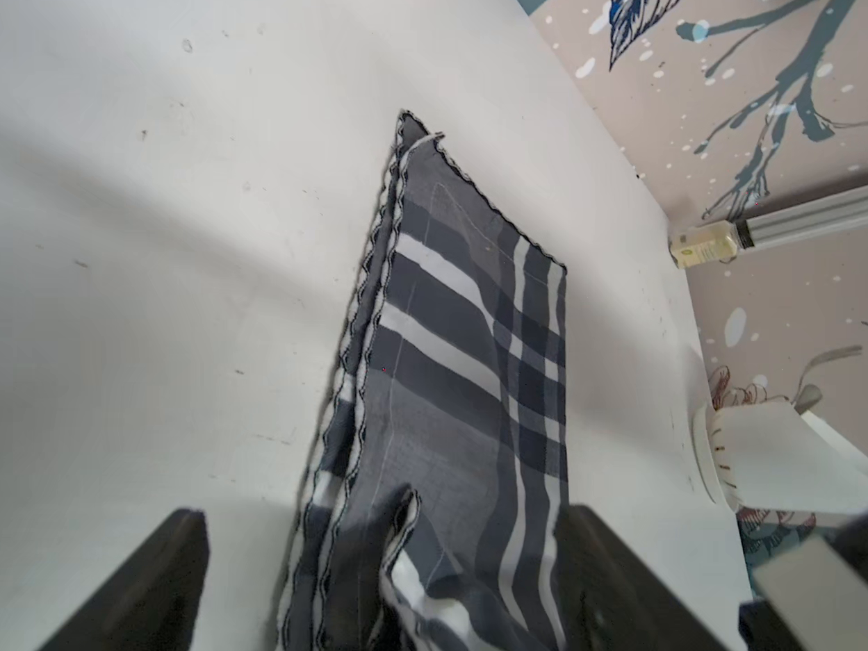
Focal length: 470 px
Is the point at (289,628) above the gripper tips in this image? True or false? false
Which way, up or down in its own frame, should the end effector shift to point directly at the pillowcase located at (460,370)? down
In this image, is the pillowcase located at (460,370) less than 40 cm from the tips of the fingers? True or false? true
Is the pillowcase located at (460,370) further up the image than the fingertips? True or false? true
